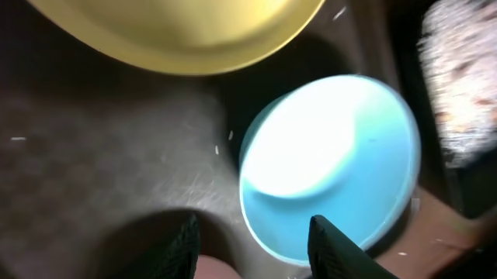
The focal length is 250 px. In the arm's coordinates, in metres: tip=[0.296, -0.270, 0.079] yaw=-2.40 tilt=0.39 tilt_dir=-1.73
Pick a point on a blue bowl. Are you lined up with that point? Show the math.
Blue bowl: at (334, 162)
Where the gripper would land: (211, 162)
Gap right in the picture: about 0.098 m
Gap up in the picture: about -0.008 m
Picture right, in the arm's axes = (cos(yaw), sin(yaw)) = (cos(-2.40), sin(-2.40)) = (-0.737, -0.675)
Picture up, in the arm's axes = (-sin(yaw), cos(yaw)) = (0.675, -0.737)
Move = gap right * picture right + gap up * picture up = 0.098 * (-0.737, -0.675) + (-0.008) * (0.675, -0.737) = (-0.078, -0.060) m
New position = tip + move = (0.296, -0.270) + (-0.078, -0.060) = (0.218, -0.330) m
Length of the move = sqrt((-0.078)^2 + (-0.060)^2) = 0.098 m
Lined up (within 0.02 m)? 0.098 >= 0.02, so no
